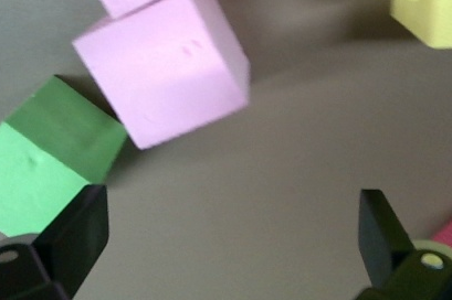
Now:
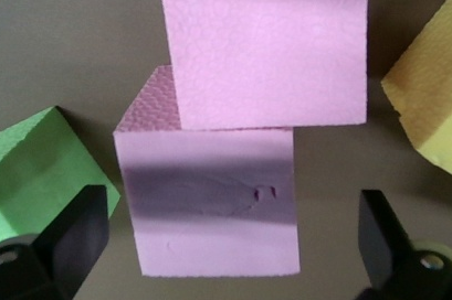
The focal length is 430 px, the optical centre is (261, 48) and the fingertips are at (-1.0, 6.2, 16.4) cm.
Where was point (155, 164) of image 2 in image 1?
[109, 55]
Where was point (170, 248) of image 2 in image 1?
[148, 118]
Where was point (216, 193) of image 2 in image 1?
[158, 61]
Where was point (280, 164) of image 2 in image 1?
[190, 20]
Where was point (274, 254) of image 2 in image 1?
[221, 95]
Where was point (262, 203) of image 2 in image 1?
[194, 56]
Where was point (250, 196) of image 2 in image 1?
[182, 54]
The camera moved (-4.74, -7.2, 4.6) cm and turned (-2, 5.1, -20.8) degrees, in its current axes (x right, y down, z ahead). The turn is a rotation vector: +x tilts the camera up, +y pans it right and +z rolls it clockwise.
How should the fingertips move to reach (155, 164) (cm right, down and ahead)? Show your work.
Same point in image 1: (109, 55)
Lens distortion: small
Corrected for the turn = (109, 55) rotated by (2, -5.1, 20.8) degrees = (75, -23)
Disparity in y = -23 − 164 = -187 px
Pixels from centre = -23 − 48 = -71 px
Depth = (focal length × move down − pixels from centre × move ahead) / disparity = (430 × (-7.2) − (-71) × 4.6) / (-187) = (-3096 − (-326.6)) / (-187) = -2769.4 / (-187) = 14.8 cm
Right of the camera = (x − centre x) × depth / focal length = (155 − 261) × 14.8 / 430 = -3.6 cm
Down from the camera = (y − centre y) × depth / focal length = (164 − 48) × 14.8 / 430 = 4.0 cm
Offset = (right, down, depth) − fingertips = (-3.6, 4.0, 14.8) − (-1.0, 6.2, 16.4) = (-2.6, -2.2, -1.6) cm
Between the fingers? no
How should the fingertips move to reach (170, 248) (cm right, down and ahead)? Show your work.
Same point in image 1: (148, 118)
Lens distortion: small
Corrected for the turn = (148, 118) rotated by (2, -5.1, 20.8) degrees = (92, 52)
Disparity in y = 52 − 248 = -196 px
Pixels from centre = 52 − 48 = 4 px
Depth = (focal length × move down − pixels from centre × move ahead) / disparity = (430 × (-7.2) − 4 × 4.6) / (-196) = (-3096 − 18.4) / (-196) = -3114.4 / (-196) = 15.9 cm
Right of the camera = (x − centre x) × depth / focal length = (170 − 261) × 15.9 / 430 = -3.4 cm
Down from the camera = (y − centre y) × depth / focal length = (248 − 48) × 15.9 / 430 = 7.4 cm
Offset = (right, down, depth) − fingertips = (-3.4, 7.4, 15.9) − (-1.0, 6.2, 16.4) = (-2.4, 1.2, -0.5) cm
Between the fingers? maybe
